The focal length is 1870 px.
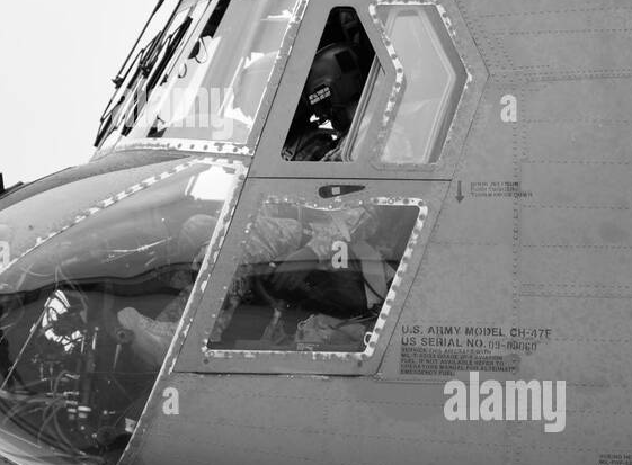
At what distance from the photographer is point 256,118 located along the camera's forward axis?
6.34 m

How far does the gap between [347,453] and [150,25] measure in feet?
7.82

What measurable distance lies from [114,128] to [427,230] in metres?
1.61

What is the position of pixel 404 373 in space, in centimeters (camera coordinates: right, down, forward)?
(29, 45, 610)

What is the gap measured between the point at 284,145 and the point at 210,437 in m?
1.00

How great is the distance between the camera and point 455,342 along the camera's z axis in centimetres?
610

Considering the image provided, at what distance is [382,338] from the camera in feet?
20.0

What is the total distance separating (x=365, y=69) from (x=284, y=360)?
104cm

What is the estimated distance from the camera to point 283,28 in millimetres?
6461

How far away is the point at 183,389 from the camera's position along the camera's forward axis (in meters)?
6.11

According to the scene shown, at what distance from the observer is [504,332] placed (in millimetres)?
6112

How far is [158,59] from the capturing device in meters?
7.05

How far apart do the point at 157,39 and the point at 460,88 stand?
5.22 feet

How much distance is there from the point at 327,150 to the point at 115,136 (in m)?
1.13

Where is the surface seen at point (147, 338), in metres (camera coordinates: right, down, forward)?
(-0.56, 0.35, 6.14)

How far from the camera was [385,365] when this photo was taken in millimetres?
6094

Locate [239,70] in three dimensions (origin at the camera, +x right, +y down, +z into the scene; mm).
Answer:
(-267, -567, 6521)

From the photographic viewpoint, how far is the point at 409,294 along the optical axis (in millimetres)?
6100
